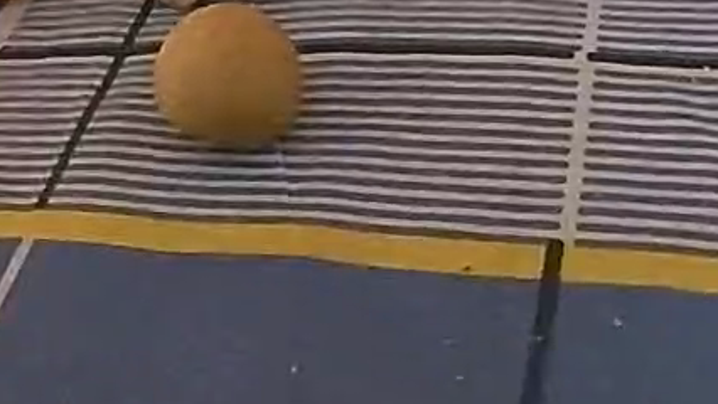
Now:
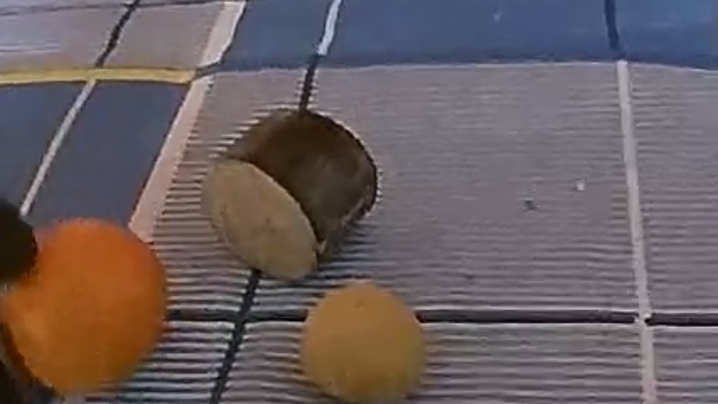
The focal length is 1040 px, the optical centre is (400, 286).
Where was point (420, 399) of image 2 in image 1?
[293, 141]
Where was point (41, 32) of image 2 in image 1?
out of view
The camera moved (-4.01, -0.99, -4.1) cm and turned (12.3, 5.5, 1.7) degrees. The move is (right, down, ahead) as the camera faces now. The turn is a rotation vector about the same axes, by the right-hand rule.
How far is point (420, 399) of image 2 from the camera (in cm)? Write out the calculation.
Same point in image 1: (293, 141)
Lens distortion: small
With the camera's turn undone = (293, 141) rotated by (-12.3, -5.5, -1.7) degrees = (190, 370)
Shift in x = 190 - 420 = -230 px
Pixels from centre = 190 - 400 = -210 px
Depth = (focal length * move right - pixels from centre * move ahead) / shift = (1040 * (-4.01) - (-210) * (-4.1)) / (-230) = (-4170.4 - 861) / (-230) = -5031.4 / (-230) = 21.9 cm
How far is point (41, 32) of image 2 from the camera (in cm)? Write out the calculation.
Same point in image 1: out of view, so can't triangulate
Depth by eye: about 35.9 cm
